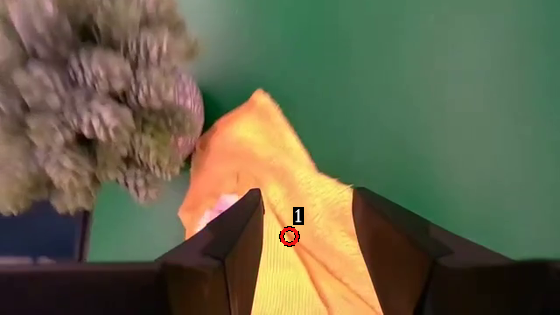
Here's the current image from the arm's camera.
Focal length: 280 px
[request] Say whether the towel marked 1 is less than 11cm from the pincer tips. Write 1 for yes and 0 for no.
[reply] 1
